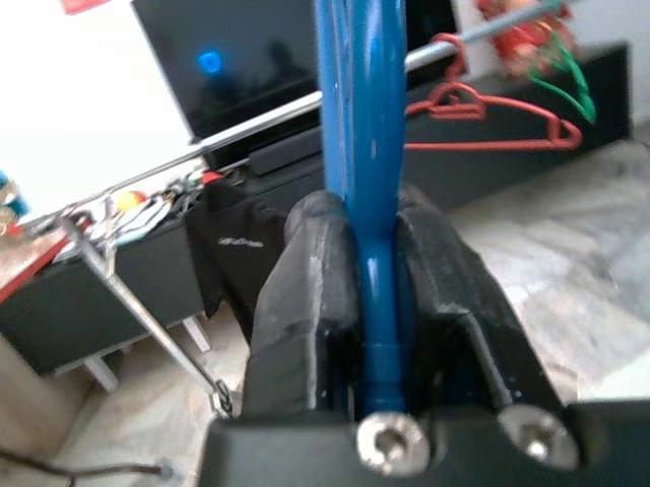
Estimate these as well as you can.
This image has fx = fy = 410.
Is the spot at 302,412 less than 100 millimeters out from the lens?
Yes.
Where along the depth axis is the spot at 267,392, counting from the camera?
69 millimeters.
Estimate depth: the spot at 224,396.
854 millimeters.
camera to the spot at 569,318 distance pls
1144 millimeters.
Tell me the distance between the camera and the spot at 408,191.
87 millimeters.
